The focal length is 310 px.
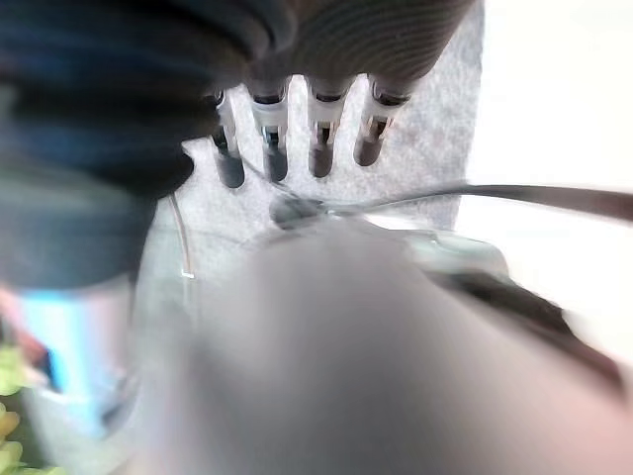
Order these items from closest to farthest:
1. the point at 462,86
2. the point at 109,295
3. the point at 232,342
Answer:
1. the point at 109,295
2. the point at 232,342
3. the point at 462,86

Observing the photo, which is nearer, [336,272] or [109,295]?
[109,295]

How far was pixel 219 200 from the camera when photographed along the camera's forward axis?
0.650m

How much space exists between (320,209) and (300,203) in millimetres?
45

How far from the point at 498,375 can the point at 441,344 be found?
0.049 ft

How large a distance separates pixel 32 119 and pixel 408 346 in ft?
0.301

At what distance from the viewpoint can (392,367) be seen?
84 mm

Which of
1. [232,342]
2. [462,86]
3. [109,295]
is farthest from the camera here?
[462,86]

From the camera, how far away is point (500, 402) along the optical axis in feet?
0.253

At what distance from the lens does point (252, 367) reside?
8.7 cm

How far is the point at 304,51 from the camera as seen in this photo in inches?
2.93

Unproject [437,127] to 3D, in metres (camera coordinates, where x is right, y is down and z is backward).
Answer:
(0.267, -0.249, -0.613)

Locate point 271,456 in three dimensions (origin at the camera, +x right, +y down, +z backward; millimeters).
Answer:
(-9, 63, -98)

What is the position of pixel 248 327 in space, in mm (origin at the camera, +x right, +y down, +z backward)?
(-17, 23, -98)

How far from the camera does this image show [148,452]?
0.334 feet

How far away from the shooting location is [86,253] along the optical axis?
0.053 m

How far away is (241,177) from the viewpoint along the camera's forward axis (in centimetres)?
16.2

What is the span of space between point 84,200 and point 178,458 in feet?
0.296

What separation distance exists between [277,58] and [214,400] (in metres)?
0.087

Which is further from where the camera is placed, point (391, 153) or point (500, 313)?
point (391, 153)

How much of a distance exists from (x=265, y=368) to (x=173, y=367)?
2.47 inches

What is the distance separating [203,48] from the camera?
0.147 feet

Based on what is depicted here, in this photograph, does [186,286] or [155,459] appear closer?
[155,459]
